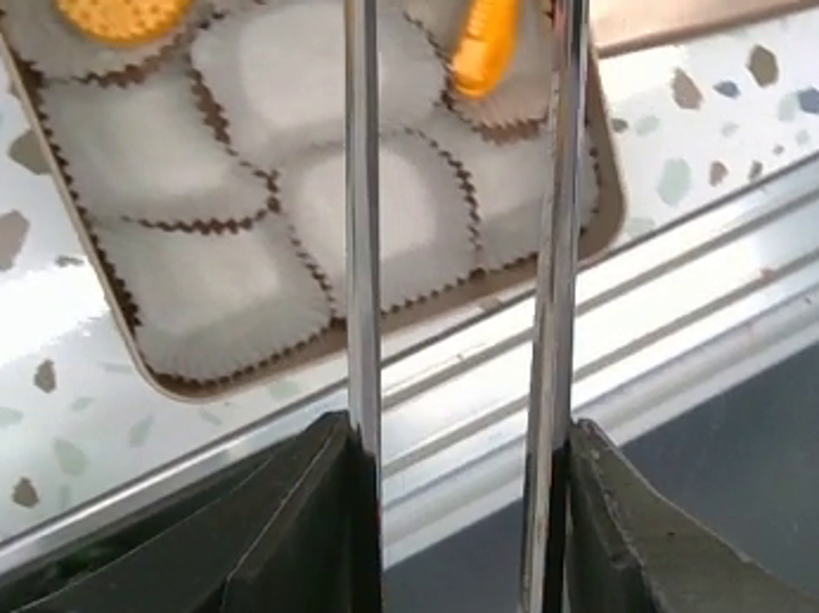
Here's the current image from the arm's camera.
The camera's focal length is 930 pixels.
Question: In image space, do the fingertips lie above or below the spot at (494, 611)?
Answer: Above

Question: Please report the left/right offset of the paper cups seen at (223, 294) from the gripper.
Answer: Left: 10.2 centimetres

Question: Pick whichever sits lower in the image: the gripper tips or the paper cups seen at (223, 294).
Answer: The gripper tips

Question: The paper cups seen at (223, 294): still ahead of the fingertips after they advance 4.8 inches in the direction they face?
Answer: Yes

